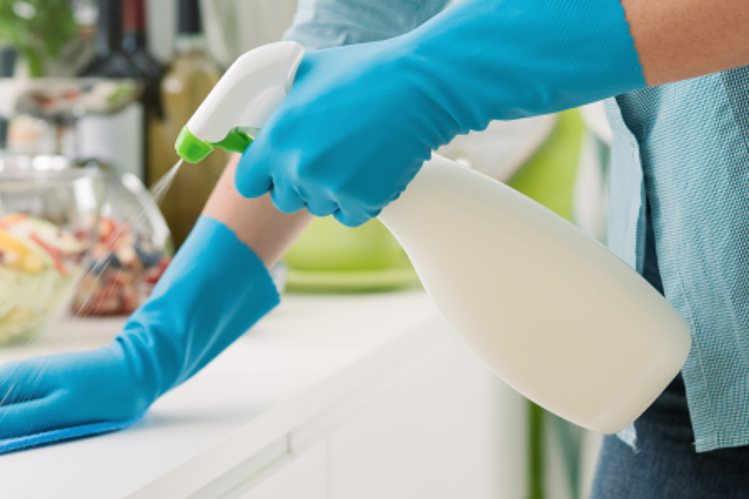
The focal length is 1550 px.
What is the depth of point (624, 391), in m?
0.881
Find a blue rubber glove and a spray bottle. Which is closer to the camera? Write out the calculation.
Blue rubber glove: at (138, 353), depth ~ 100.4 cm
Spray bottle: at (496, 266), depth ~ 87.4 cm
Depths: 87.4 < 100.4
Answer: spray bottle
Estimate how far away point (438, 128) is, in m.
0.841
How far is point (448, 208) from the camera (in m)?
0.873
